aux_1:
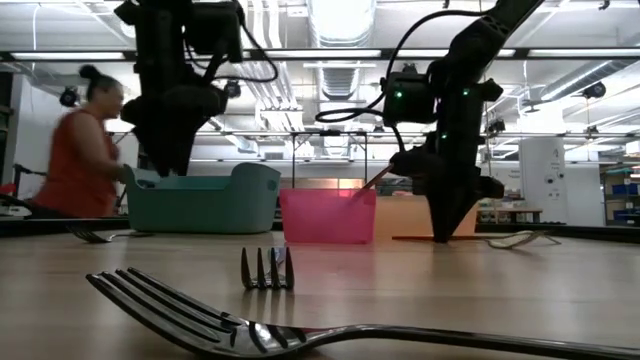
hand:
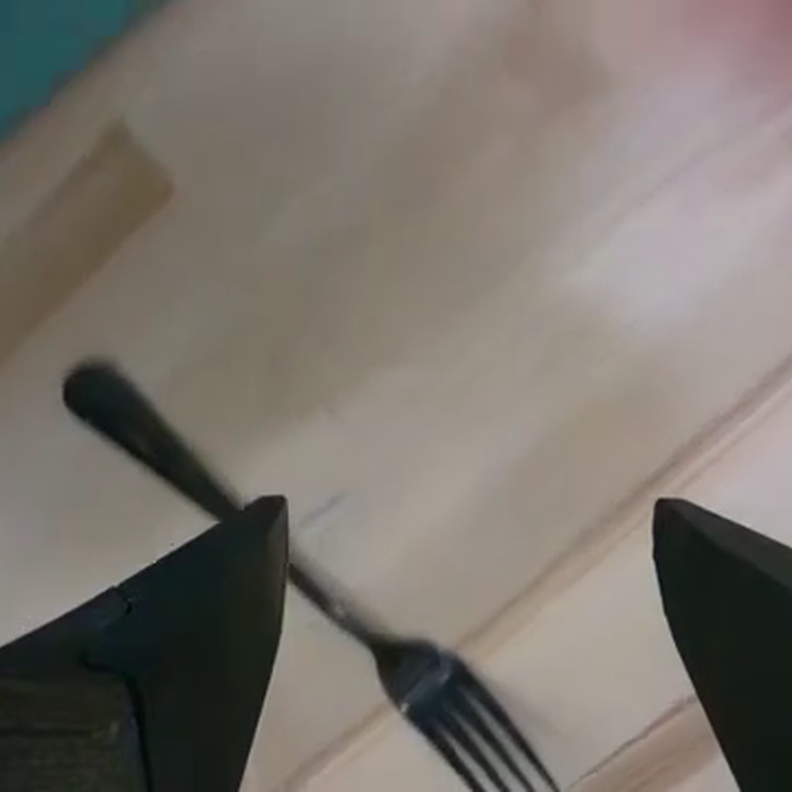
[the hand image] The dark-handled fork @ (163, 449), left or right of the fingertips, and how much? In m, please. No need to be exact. Something like 0.08 metres left.
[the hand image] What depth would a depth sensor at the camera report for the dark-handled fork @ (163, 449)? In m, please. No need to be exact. Depth: 0.19 metres.
